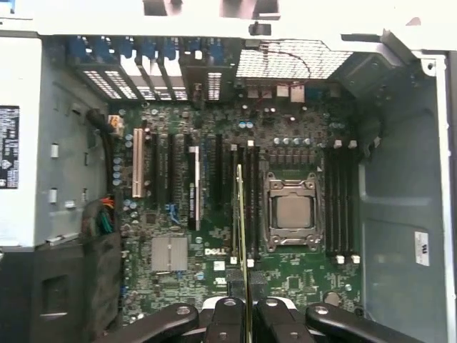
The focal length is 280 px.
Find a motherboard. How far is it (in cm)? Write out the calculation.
Location: (180, 153)
Endpoints: (118, 214), (354, 200)
Size in the image = sqrt((354 - 118)**2 + (214 - 200)**2) = 236 px
Actual size ~ 30.6 cm
Depth = focal length * actual size / size in the image = 280 * 30.6 / 236 = 36.3 cm
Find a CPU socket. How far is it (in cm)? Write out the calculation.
Location: (289, 199)
Endpoints: (290, 180), (292, 244)
Size in the image = sqrt((292 - 290)**2 + (244 - 180)**2) = 64 px
Actual size ~ 8.3 cm
Depth = focal length * actual size / size in the image = 280 * 8.3 / 64 = 36.3 cm
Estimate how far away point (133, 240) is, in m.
0.36
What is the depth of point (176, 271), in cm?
35.7
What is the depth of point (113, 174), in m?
0.35
